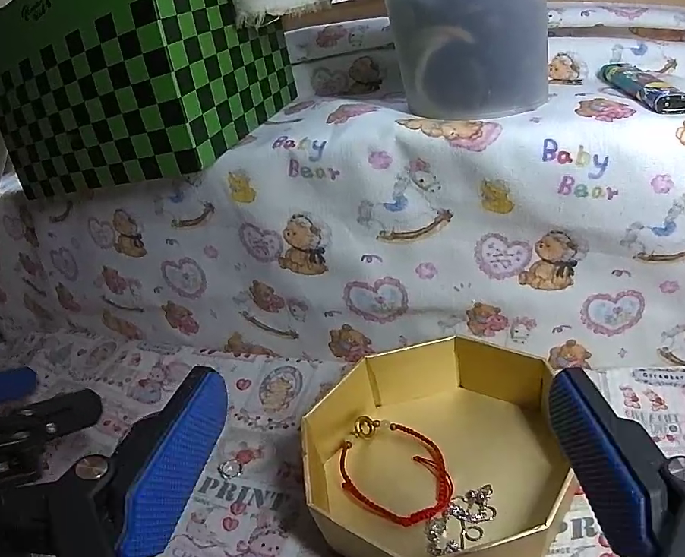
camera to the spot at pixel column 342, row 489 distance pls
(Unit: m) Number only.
0.210
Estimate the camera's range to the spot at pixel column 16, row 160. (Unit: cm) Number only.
26.1
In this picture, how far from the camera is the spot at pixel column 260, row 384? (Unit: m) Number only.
0.289
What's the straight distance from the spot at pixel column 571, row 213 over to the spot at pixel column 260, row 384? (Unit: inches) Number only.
8.2
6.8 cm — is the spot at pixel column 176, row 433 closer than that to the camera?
no
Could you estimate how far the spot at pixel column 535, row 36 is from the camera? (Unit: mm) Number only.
183
